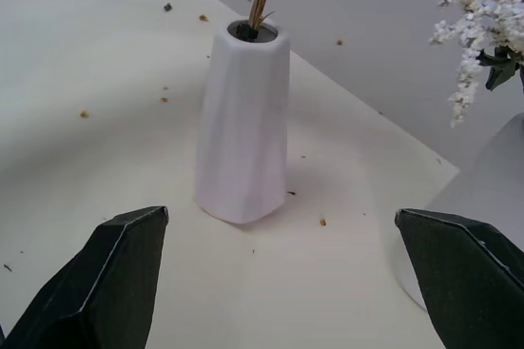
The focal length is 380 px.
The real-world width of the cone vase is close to 6.0 cm.
